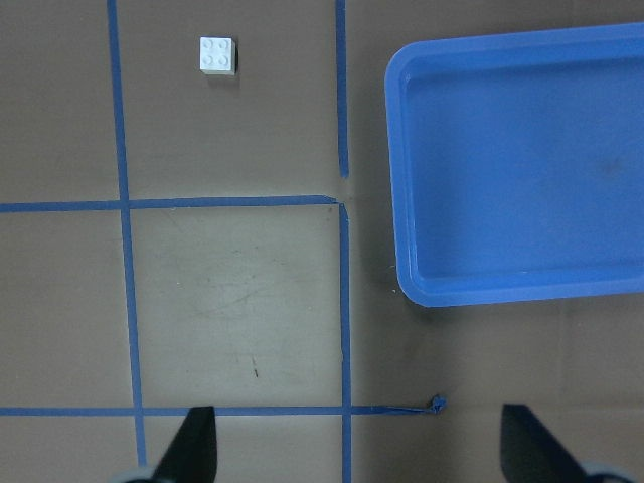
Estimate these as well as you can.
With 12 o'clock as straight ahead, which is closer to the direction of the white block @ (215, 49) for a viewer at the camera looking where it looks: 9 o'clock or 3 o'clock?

9 o'clock

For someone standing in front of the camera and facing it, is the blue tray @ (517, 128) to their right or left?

left

